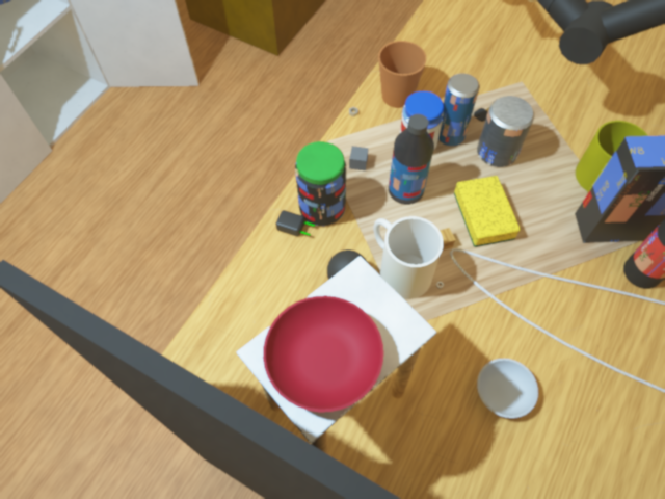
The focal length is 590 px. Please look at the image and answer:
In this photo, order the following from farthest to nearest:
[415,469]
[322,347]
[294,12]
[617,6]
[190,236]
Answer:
1. [294,12]
2. [190,236]
3. [617,6]
4. [415,469]
5. [322,347]

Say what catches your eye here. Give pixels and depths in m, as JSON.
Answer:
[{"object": "cube", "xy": [358, 158], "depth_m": 1.025}, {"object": "bowl", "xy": [323, 353], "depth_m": 0.633}, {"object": "jar", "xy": [321, 183], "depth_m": 0.886}, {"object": "can", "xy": [505, 131], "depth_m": 0.963}]

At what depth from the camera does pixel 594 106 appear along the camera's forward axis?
1.12m

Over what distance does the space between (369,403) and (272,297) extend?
224 millimetres

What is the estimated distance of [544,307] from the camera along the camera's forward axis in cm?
92.2

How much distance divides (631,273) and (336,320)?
1.804ft

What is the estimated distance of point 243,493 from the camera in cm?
135.5

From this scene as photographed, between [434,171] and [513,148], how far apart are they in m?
0.14

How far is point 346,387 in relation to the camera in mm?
613

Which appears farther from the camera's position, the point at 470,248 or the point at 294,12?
the point at 294,12

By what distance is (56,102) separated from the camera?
1915mm

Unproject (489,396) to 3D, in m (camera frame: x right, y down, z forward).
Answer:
(0.228, 0.213, 0.851)

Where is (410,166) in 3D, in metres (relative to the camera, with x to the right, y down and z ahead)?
(0.123, -0.129, 0.919)

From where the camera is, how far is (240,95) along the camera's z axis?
6.370ft

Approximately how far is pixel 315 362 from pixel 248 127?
53.93 inches

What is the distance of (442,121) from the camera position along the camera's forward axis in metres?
1.00

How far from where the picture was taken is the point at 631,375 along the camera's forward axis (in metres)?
0.86

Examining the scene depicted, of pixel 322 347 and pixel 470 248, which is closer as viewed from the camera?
pixel 322 347
